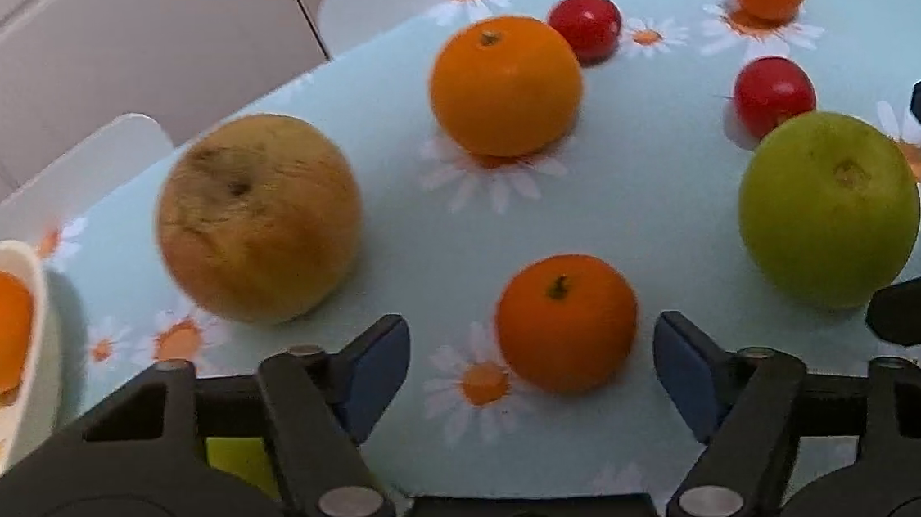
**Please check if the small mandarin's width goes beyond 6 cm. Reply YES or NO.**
NO

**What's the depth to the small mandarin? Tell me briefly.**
Looking through the camera, the small mandarin is about 15.1 cm away.

